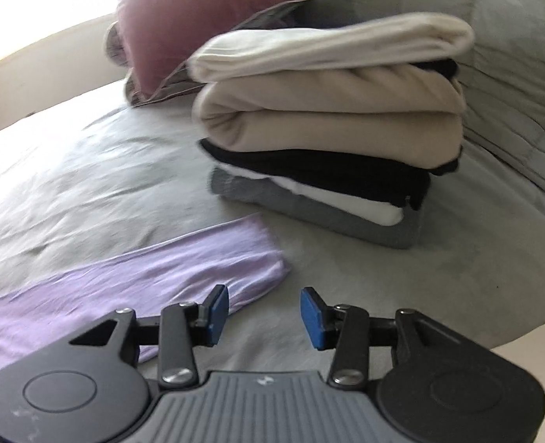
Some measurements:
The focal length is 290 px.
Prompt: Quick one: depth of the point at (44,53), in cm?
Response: The distance between the lens and the point at (44,53) is 145.0 cm.

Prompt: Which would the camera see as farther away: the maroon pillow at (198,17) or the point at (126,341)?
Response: Of the maroon pillow at (198,17) and the point at (126,341), the one with the larger depth is the maroon pillow at (198,17).

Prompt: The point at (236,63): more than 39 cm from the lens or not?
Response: No

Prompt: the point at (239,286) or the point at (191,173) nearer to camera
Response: Of the point at (239,286) and the point at (191,173), the one in front from the camera's view is the point at (239,286).

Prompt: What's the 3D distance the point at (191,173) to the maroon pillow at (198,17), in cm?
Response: Measured in 3D, the distance from the point at (191,173) to the maroon pillow at (198,17) is 33.9 cm.

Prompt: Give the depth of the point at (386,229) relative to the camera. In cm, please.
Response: The camera is separated from the point at (386,229) by 22.4 cm.

